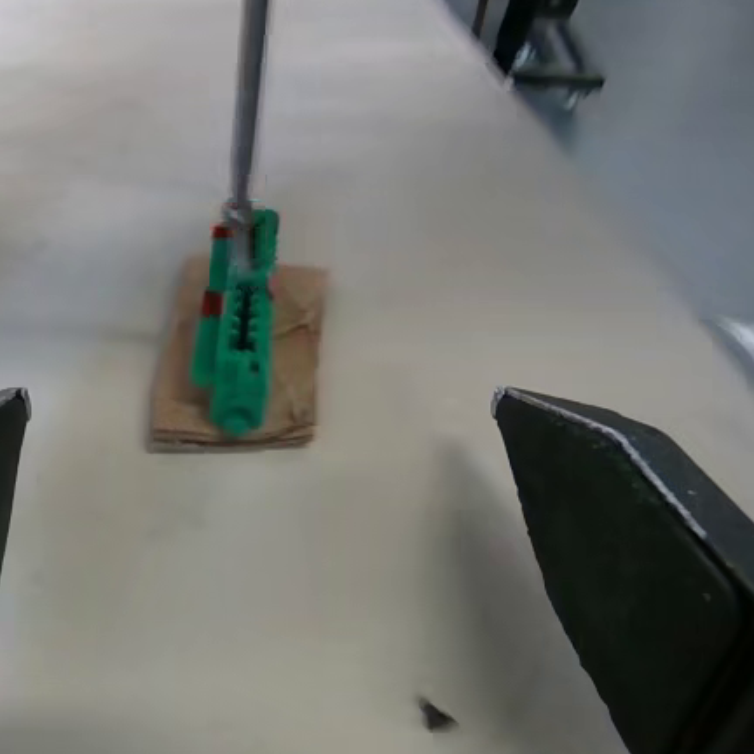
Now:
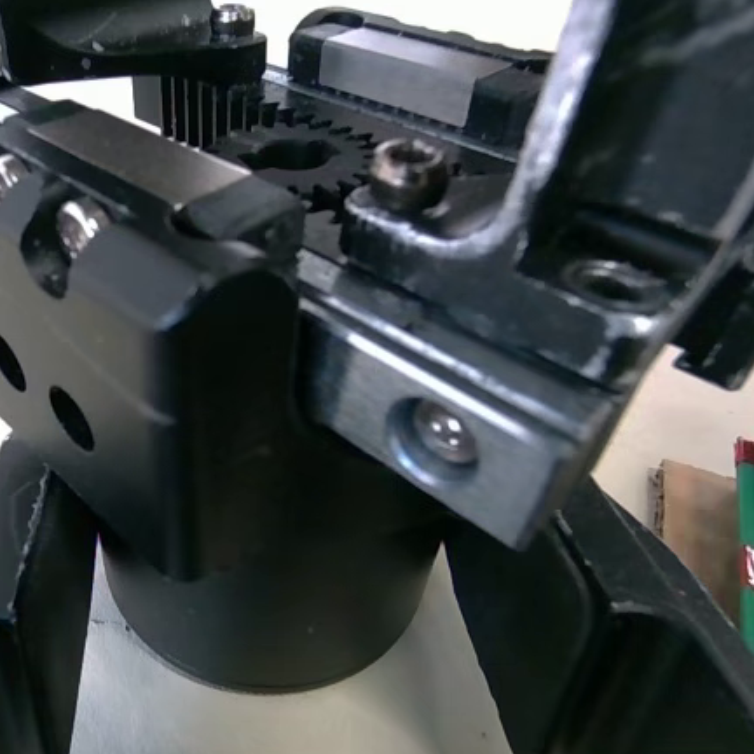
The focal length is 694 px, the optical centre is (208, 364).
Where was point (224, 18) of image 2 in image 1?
out of view
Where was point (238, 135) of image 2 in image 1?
out of view
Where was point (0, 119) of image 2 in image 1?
out of view
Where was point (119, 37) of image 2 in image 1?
out of view
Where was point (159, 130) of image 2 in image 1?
out of view
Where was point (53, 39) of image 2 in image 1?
out of view
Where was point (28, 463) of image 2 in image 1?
on the gripper
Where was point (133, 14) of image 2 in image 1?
out of view
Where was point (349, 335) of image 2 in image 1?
out of view
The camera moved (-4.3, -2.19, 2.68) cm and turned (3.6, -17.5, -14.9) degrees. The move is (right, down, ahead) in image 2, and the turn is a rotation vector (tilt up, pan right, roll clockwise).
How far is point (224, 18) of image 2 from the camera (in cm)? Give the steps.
Match in image 1: out of view, so can't triangulate
Depth ≈ 7.3 cm
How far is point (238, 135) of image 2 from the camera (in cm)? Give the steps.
Match in image 1: out of view, so can't triangulate
Depth ≈ 6.9 cm
